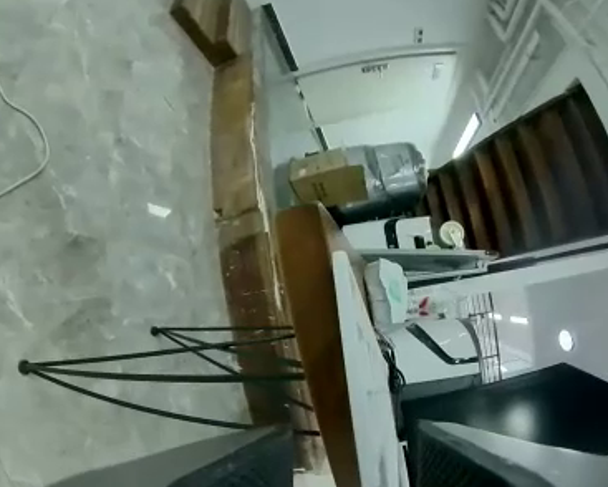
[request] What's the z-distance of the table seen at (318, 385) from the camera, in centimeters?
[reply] 11.9 cm
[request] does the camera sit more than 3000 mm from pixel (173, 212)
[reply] no
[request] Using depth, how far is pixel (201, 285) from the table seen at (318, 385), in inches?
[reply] 44.5 in
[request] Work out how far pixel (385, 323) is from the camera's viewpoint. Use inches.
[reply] 13.5 in
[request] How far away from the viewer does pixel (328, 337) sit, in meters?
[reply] 0.123 m
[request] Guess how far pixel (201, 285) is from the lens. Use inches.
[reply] 44.8 in
